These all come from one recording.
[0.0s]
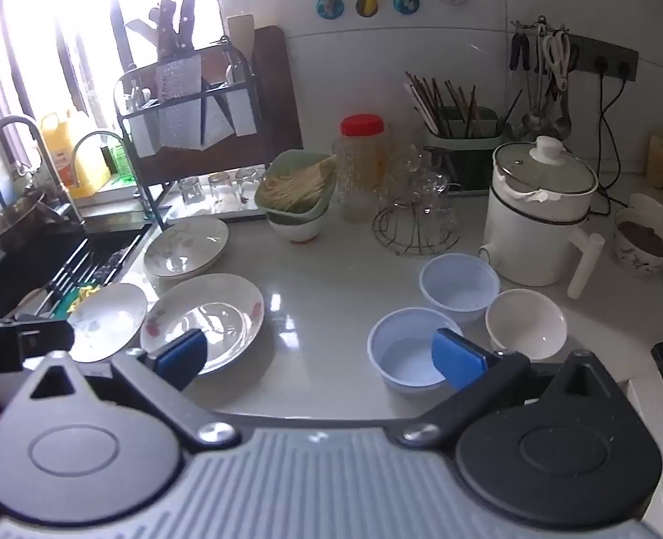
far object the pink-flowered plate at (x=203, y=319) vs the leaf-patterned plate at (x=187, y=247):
leaf-patterned plate
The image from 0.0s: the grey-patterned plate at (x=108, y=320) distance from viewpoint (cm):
55.1
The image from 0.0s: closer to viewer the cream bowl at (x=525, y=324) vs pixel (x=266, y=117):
cream bowl at (x=525, y=324)
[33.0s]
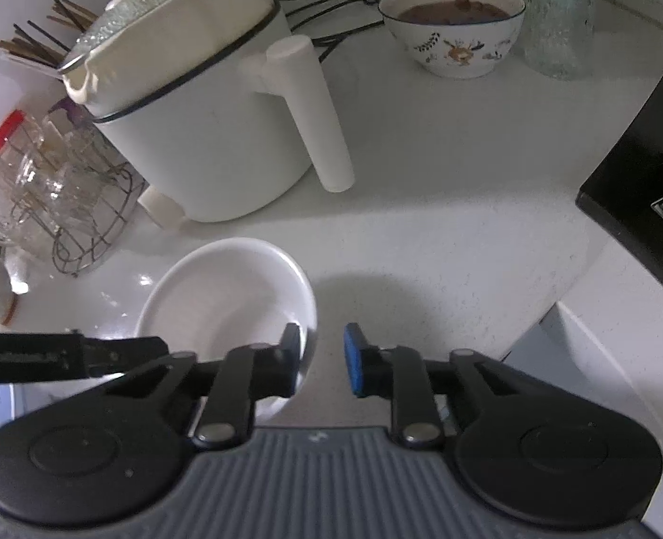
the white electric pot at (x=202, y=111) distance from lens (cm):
19.0
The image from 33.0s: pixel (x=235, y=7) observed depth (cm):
16.0
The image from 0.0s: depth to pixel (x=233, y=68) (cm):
54.1
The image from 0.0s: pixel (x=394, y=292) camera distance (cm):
54.9
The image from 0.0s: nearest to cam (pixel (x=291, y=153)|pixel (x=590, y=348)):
pixel (x=590, y=348)
